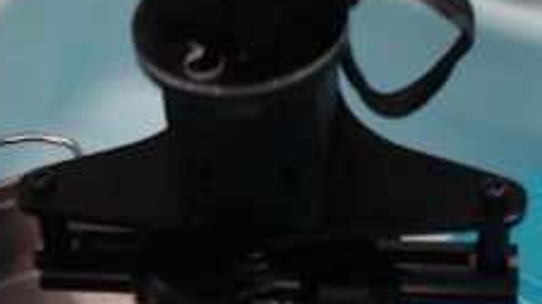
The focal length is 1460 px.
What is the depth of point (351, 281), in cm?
29.4
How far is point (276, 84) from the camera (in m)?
0.253
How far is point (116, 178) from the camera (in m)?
0.307
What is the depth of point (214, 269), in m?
0.307
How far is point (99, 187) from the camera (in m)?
0.305
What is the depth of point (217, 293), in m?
0.305
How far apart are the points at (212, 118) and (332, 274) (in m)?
0.049
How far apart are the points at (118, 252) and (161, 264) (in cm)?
1.3
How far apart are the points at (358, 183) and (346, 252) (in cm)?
1.4
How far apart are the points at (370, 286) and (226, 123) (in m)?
0.050
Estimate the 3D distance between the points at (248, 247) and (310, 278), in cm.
2.0
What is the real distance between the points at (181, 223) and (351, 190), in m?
0.035
